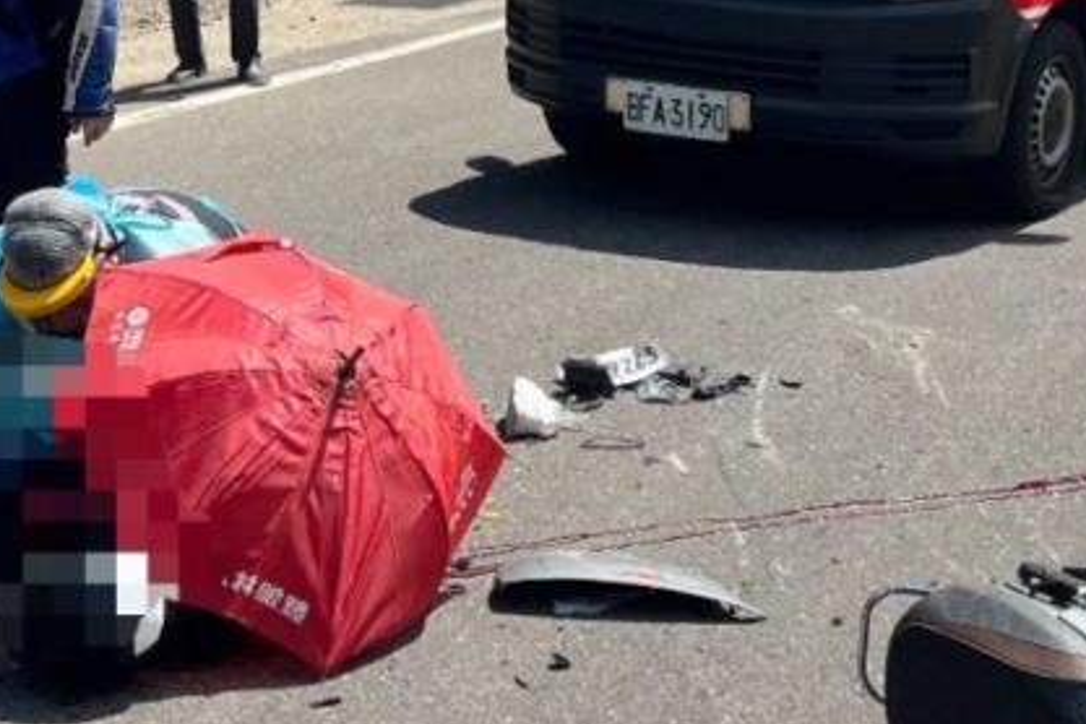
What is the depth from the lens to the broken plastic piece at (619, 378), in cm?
769.5
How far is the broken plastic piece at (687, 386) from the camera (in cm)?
777.9
